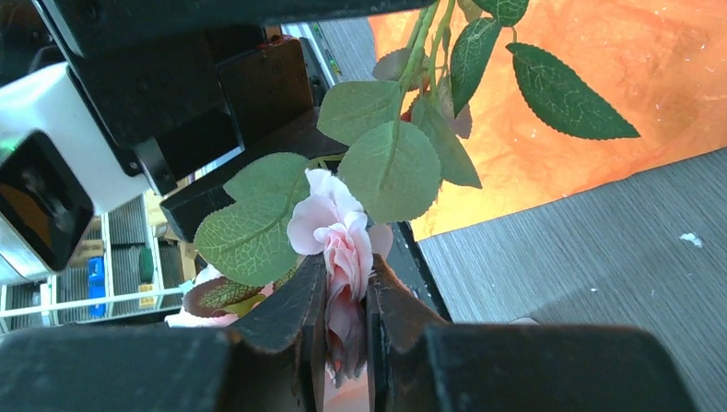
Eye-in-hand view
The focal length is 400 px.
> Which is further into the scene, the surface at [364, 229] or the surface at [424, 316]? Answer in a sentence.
Between the surface at [364, 229] and the surface at [424, 316], the greater distance from the camera belongs to the surface at [364, 229].
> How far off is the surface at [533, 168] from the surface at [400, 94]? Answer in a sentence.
Measured in 3D, the distance from the surface at [400, 94] to the surface at [533, 168] is 182 mm.
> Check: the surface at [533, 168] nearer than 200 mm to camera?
No
